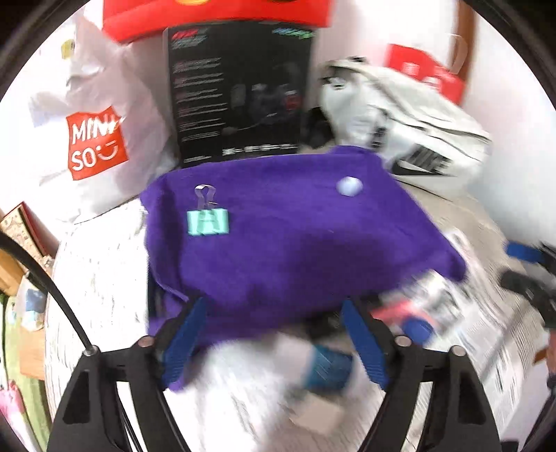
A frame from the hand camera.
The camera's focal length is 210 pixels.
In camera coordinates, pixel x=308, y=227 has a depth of 24.6 cm.
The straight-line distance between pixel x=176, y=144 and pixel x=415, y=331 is 40.2 cm.
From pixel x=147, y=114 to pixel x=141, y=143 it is 3.9 cm.
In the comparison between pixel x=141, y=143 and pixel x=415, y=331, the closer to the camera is pixel x=415, y=331.
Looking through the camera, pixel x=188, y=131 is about 26.9 cm away.
